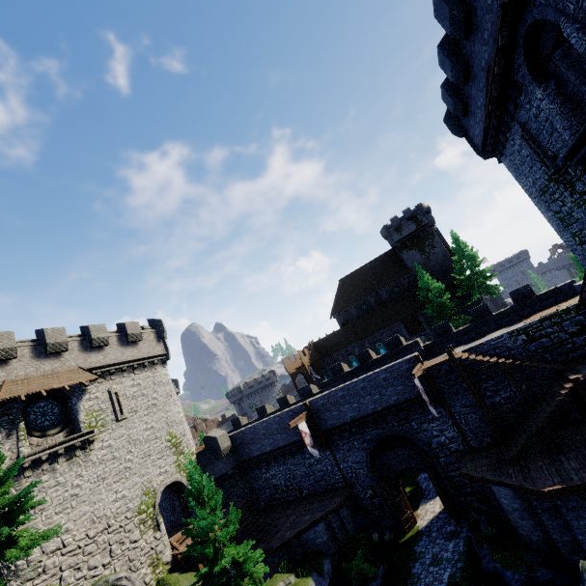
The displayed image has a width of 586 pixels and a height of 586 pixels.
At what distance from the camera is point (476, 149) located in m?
18.8

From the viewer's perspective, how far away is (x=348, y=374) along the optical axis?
92.2 ft

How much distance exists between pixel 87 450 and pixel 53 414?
3.41m

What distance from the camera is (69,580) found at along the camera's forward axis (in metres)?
17.1

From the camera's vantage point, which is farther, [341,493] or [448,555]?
[341,493]

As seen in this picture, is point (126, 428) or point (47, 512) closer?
point (47, 512)

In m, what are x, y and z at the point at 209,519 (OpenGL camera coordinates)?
(-4.44, -12.04, -16.62)

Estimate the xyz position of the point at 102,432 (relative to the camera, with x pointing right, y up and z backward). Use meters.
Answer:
(-13.70, -10.09, -22.47)

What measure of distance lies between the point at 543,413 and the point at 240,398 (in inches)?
2736

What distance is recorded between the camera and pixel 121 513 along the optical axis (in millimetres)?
21025

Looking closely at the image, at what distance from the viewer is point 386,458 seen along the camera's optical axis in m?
24.4

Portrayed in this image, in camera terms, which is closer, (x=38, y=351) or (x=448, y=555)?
(x=448, y=555)

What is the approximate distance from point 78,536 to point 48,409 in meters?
8.06

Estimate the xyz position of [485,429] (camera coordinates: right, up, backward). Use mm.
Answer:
(12616, -8911, -20416)

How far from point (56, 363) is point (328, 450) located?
21.5 m

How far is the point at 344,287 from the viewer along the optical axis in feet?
184

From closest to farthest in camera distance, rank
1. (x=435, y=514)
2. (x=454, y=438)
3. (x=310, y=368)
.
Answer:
(x=454, y=438) < (x=435, y=514) < (x=310, y=368)

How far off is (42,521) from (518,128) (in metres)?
31.8

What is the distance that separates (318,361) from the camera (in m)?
50.6

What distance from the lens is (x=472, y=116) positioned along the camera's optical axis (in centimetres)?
1656

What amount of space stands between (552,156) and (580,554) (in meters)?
17.7

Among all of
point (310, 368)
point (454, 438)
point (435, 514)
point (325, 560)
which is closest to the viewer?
point (325, 560)

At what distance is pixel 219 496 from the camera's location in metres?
17.9
